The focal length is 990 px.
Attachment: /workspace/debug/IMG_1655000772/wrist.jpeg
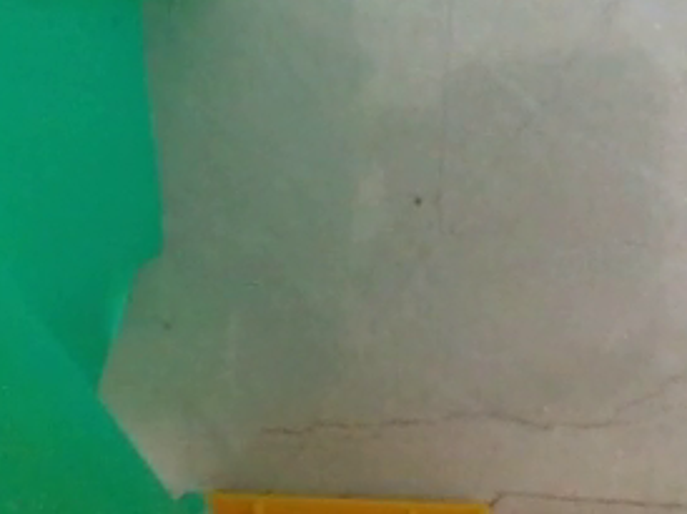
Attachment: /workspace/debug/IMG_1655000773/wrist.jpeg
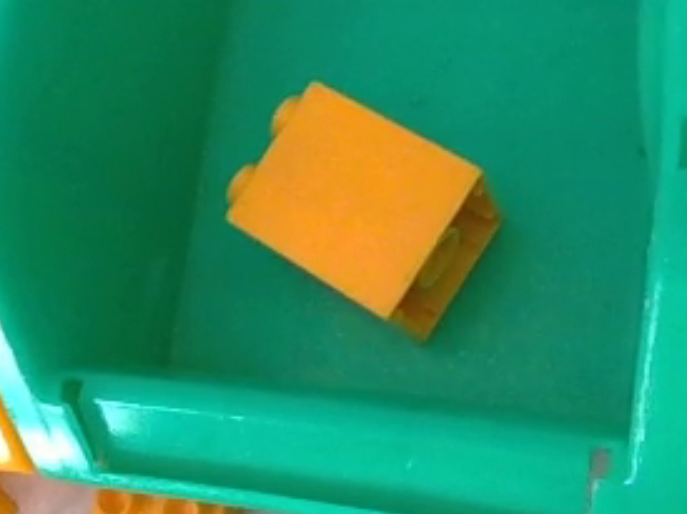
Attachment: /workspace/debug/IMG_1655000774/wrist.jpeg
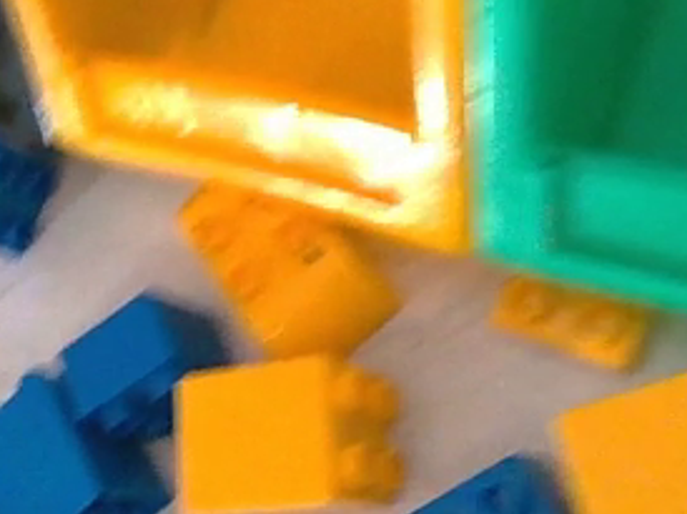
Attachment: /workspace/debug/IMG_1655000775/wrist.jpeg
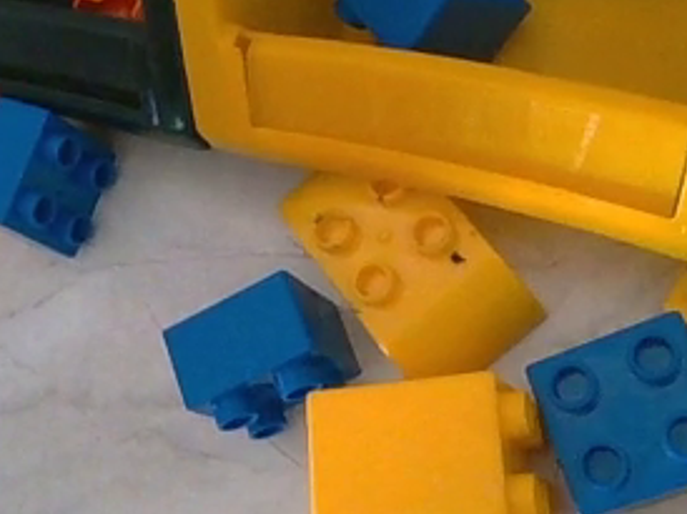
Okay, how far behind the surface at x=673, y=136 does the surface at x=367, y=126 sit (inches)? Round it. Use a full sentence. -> The surface at x=367, y=126 sits deeper in the scene than the surface at x=673, y=136, by 1 inch.
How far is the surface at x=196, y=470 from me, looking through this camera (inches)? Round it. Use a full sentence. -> The camera sees the surface at x=196, y=470 at a depth of 9 inches.
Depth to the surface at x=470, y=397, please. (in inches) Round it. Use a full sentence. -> The estimated depth of the surface at x=470, y=397 from the camera is 7 inches.
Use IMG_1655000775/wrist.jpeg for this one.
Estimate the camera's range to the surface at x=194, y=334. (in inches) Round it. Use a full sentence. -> The camera sees the surface at x=194, y=334 at a depth of 8 inches.
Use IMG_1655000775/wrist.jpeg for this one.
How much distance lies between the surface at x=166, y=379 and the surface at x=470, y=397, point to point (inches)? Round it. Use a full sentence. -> The estimated distance from the surface at x=470, y=397 to the surface at x=166, y=379 is 4 inches.
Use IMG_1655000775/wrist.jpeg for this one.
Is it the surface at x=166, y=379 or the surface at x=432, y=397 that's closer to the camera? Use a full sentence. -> Of the surface at x=166, y=379 and the surface at x=432, y=397, nearest the camera position is the surface at x=432, y=397.
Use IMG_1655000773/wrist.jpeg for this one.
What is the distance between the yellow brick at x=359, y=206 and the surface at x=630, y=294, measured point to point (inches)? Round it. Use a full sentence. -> The 3D distance between the yellow brick at x=359, y=206 and the surface at x=630, y=294 comes to 2 inches.
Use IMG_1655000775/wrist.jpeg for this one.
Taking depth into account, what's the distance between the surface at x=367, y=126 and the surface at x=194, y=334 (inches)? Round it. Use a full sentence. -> The actual distance between the surface at x=367, y=126 and the surface at x=194, y=334 is close to 2 inches.
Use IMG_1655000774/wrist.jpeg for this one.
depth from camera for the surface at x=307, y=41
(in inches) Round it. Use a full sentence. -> The surface at x=307, y=41 has a depth from the camera of 11 inches.
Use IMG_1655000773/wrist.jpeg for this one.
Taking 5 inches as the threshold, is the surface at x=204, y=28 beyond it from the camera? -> Yes.
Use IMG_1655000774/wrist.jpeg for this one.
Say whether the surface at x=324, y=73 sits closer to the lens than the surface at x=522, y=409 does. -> No.
